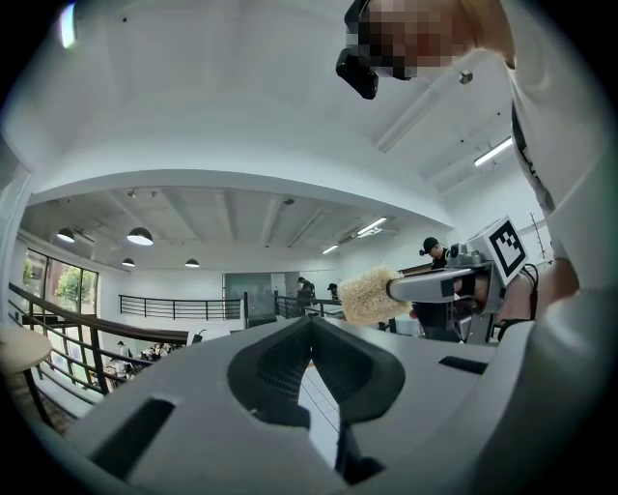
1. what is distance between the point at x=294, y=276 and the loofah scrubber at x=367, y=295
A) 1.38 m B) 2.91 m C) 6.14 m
C)
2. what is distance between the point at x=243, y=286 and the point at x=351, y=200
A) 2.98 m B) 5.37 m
B)
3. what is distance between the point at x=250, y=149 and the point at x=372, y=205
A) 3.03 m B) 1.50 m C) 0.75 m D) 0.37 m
B)
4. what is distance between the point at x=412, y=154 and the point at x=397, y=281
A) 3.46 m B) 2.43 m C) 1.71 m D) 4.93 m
A)
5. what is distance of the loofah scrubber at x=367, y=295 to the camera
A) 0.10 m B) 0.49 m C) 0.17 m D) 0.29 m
C)
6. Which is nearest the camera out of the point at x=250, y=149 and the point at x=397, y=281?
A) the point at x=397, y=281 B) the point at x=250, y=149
A)
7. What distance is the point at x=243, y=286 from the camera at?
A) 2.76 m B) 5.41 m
B)
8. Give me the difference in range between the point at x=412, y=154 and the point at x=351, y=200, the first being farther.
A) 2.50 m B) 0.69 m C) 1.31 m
B)
